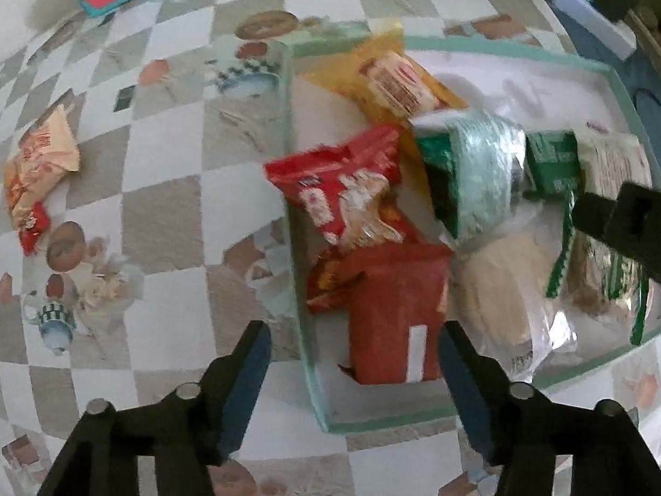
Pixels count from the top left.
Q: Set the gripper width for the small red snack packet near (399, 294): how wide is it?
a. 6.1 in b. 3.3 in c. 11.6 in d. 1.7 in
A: d.
